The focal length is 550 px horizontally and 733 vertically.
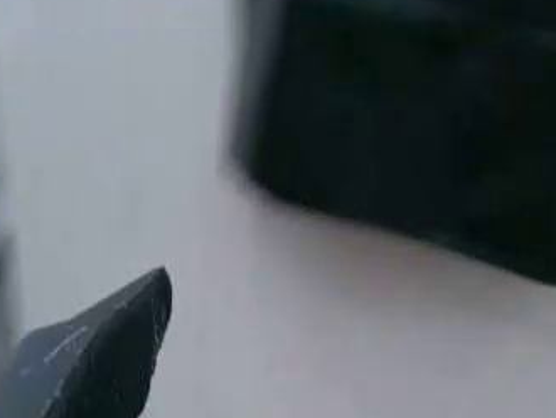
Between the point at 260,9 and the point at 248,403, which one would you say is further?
the point at 248,403

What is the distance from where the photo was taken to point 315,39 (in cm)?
38.9

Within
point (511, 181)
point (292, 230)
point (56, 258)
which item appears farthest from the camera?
point (56, 258)

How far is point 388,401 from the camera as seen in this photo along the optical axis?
47.4 cm

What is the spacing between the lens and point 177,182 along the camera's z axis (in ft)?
1.908

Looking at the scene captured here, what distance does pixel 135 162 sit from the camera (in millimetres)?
610

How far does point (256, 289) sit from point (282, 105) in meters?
0.187

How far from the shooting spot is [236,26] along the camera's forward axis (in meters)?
0.492

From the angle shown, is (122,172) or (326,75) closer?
(326,75)

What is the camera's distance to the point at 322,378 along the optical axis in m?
0.518

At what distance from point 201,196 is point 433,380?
266 mm

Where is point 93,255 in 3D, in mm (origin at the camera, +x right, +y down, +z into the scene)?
(-220, 44, 694)

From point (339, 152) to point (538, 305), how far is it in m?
0.166

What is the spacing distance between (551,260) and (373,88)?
0.480 ft

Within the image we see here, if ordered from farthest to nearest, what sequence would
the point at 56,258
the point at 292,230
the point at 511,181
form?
the point at 56,258 > the point at 292,230 > the point at 511,181

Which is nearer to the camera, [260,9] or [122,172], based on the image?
[260,9]

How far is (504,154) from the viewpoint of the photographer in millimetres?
339

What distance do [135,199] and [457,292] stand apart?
36.5 cm

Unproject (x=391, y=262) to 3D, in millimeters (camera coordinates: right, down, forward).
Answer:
(95, 33, 449)

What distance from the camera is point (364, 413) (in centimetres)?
49.4

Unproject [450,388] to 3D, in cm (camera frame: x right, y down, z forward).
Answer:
(14.2, 11.1, 43.2)

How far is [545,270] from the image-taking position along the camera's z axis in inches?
13.33

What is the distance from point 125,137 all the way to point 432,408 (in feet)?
1.243
